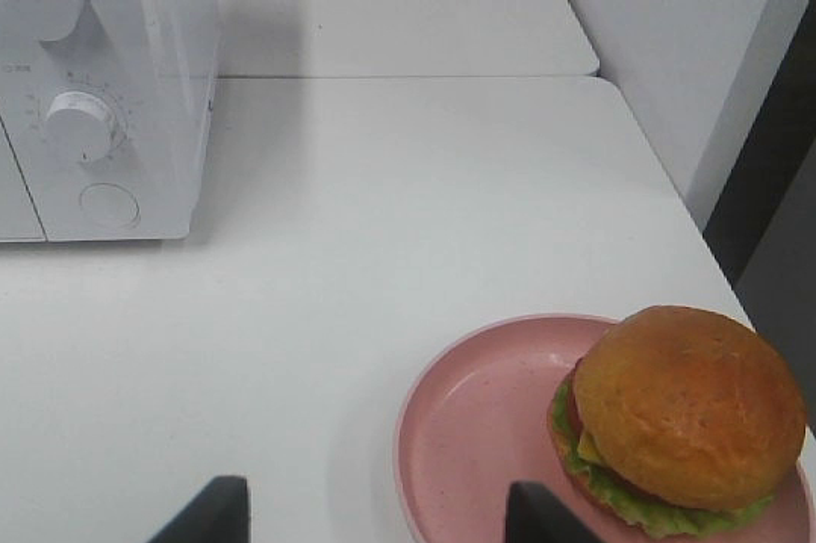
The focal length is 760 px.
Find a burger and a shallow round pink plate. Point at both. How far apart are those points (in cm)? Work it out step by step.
Burger: pixel (677, 422), depth ≈ 33.2 cm
Shallow round pink plate: pixel (471, 434), depth ≈ 41.4 cm
Gap in the image plane ≈ 8.2 cm
Depth gap = 41.4 − 33.2 = 8.2 cm
Distance = √(gap in the image plane² + depth gap²) = √(8.2² + 8.2²) = 11.6 cm
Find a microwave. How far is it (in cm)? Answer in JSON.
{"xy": [55, 117], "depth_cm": 41.8}
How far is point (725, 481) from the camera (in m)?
0.330
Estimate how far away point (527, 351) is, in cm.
45.0
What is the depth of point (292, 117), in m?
0.635
